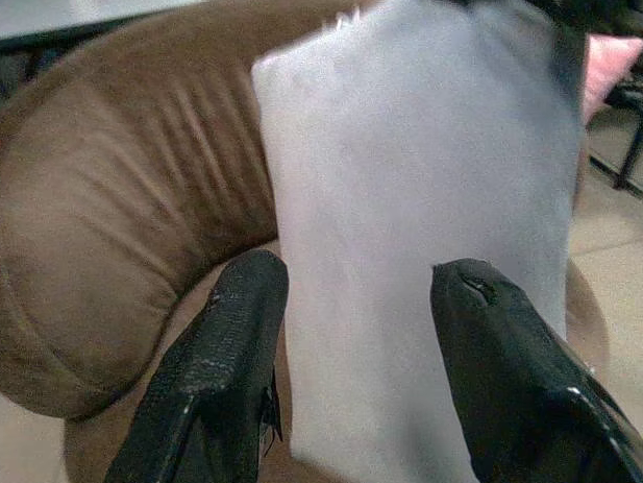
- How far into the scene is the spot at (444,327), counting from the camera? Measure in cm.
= 9.2
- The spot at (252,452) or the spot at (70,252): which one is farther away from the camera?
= spot at (70,252)
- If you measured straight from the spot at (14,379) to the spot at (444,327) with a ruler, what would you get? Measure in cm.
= 56.0
